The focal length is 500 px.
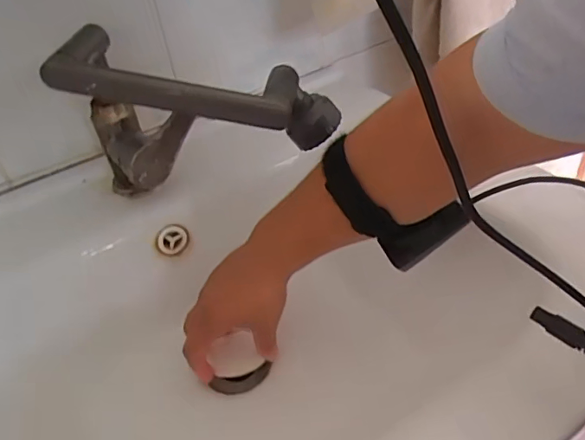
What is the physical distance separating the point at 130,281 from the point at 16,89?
0.870 feet

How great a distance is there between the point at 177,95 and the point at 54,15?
0.242 m

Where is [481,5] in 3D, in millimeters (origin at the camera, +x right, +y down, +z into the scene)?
(205, -233, 545)

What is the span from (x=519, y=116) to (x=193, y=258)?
13.51 inches

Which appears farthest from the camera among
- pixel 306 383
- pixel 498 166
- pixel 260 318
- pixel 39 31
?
pixel 39 31

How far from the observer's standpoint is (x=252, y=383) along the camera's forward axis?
469 millimetres

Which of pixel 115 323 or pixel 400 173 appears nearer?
pixel 400 173

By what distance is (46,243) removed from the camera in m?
0.476

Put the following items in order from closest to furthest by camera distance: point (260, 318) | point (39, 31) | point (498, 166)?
point (498, 166), point (260, 318), point (39, 31)

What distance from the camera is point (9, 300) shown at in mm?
461

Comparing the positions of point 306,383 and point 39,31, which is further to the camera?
point 39,31

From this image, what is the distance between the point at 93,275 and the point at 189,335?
122mm

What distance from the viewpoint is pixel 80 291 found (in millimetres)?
478

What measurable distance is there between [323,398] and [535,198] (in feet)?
0.824

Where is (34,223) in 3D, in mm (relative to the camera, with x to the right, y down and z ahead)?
(-250, 3, 485)

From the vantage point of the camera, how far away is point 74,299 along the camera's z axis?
1.564ft

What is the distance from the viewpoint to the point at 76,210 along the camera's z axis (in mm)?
502

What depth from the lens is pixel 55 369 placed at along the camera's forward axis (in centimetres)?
46.7

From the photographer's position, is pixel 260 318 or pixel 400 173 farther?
pixel 260 318

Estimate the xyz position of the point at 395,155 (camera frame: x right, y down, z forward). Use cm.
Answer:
(7.1, -4.4, 34.4)

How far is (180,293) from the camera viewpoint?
1.667 feet

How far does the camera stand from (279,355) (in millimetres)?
480

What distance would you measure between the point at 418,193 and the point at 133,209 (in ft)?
0.929
